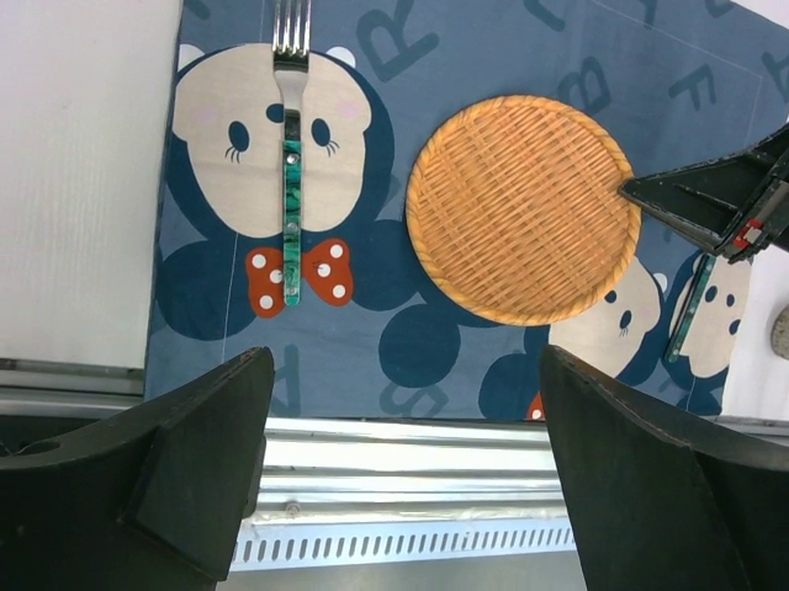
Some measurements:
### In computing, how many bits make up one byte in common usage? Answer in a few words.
Eight bits

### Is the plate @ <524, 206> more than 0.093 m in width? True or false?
True.

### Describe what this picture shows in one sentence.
A fork with a green handle and a round woven plate lie on a dark blue mat printed with cartoon faces, with black gripper parts reaching into view.

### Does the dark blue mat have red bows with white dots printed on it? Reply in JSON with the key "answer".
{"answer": "yes"}

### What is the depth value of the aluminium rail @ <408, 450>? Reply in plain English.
The camera is 0.412 m from the aluminium rail @ <408, 450>.

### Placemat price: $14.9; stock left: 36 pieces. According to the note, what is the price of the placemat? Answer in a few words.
$14.9

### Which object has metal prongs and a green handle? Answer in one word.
Fork

